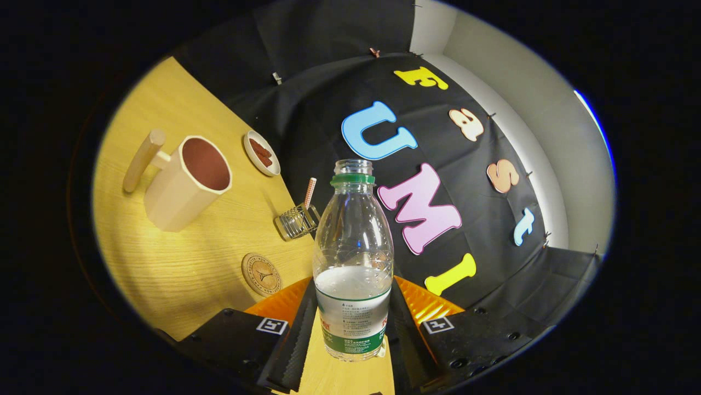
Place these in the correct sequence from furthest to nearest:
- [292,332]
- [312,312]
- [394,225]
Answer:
1. [394,225]
2. [312,312]
3. [292,332]

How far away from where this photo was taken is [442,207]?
2.425 ft

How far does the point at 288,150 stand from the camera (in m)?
0.78

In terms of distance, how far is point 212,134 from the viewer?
1.183ft

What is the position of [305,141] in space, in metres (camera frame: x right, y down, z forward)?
(-0.230, -0.338, 0.777)

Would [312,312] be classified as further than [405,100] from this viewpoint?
No

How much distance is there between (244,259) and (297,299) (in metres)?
0.22

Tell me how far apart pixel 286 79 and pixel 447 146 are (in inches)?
41.12

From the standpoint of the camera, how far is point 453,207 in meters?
0.74

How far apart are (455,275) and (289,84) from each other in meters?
1.50

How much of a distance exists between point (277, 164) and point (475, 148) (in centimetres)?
101.1

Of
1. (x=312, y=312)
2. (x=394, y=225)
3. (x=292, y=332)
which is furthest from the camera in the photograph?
(x=394, y=225)

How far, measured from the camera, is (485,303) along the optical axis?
665 millimetres

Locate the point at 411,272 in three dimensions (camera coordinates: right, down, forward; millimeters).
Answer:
(245, 340, 704)

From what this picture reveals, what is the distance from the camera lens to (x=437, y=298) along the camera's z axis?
0.312 ft

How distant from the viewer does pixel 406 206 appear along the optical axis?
735mm

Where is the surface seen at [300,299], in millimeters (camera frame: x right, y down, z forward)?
(-36, 73, 101)

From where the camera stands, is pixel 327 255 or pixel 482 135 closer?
pixel 327 255

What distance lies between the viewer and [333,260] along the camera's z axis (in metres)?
0.11

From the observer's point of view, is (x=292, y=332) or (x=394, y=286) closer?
(x=292, y=332)

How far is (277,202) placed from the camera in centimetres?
53.0

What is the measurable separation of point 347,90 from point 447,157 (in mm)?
685

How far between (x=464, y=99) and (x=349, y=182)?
1.32m
